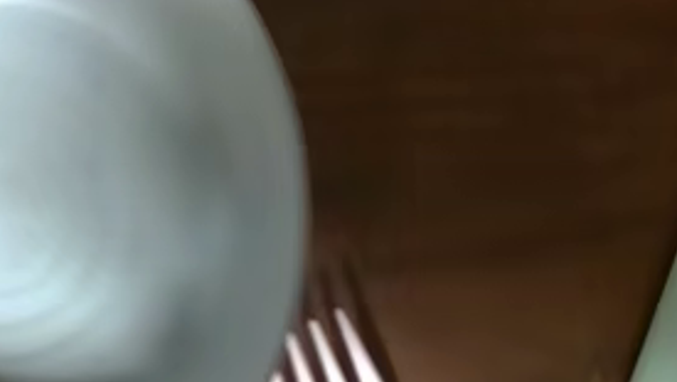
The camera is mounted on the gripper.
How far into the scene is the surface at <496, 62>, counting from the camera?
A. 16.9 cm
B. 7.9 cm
A
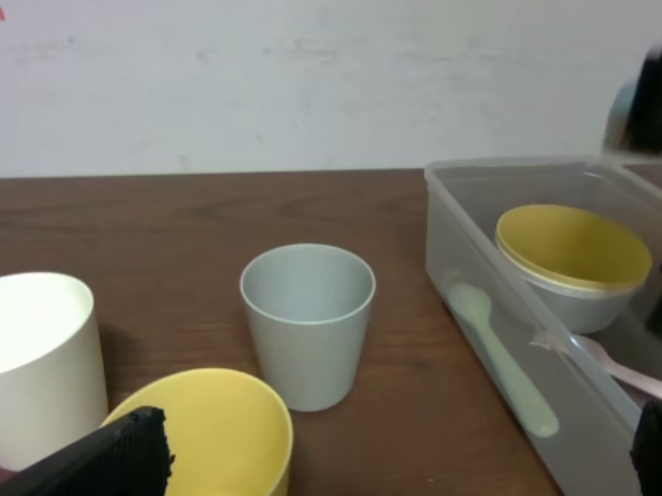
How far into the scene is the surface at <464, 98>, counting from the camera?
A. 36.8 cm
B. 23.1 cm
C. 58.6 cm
C
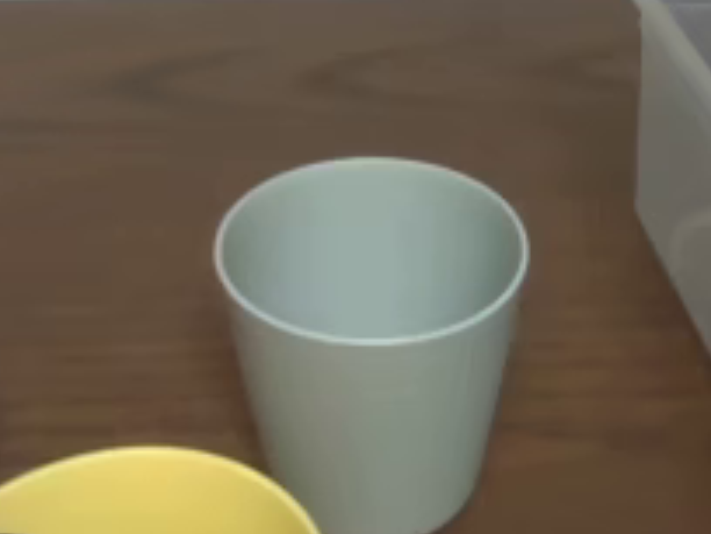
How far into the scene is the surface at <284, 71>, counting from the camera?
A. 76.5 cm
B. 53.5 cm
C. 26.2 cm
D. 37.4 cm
B
